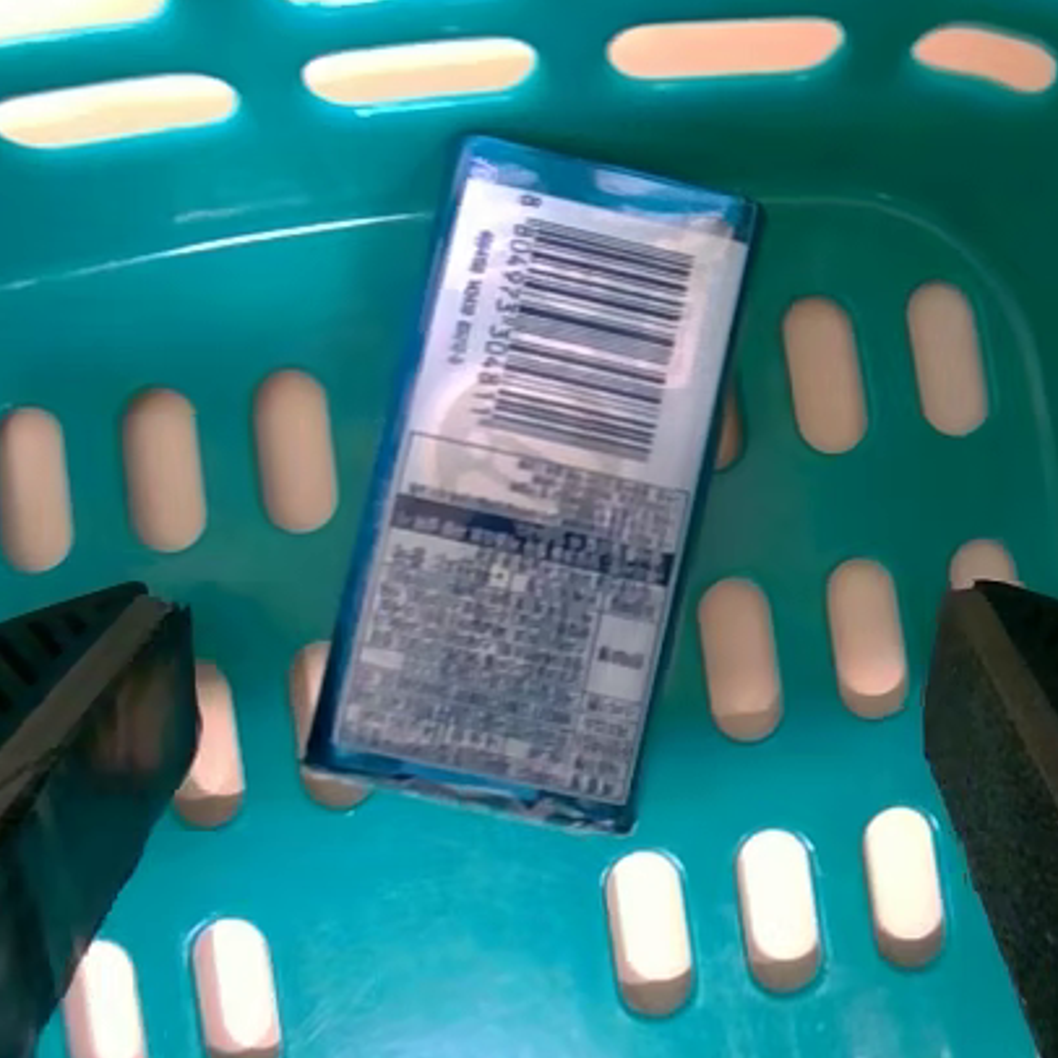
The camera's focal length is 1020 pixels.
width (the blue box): 0.037m.
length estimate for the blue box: 0.076m.
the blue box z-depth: 0.118m.
